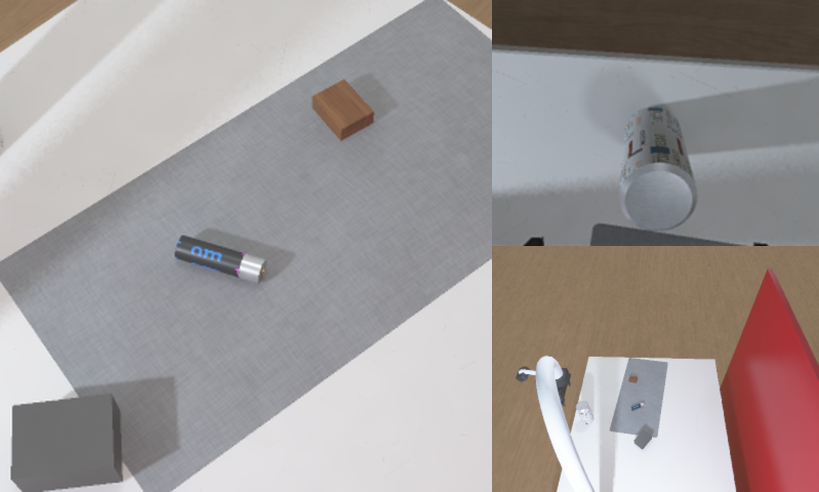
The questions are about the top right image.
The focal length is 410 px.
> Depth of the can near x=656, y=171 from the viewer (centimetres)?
about 26.1 cm
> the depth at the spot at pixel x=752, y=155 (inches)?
about 16.0 in
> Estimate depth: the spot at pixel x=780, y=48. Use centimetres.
about 126.0 cm
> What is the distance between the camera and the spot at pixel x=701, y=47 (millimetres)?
about 1250 mm
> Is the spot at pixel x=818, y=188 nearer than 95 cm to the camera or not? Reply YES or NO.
YES
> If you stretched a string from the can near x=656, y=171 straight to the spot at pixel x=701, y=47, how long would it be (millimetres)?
about 1028 mm
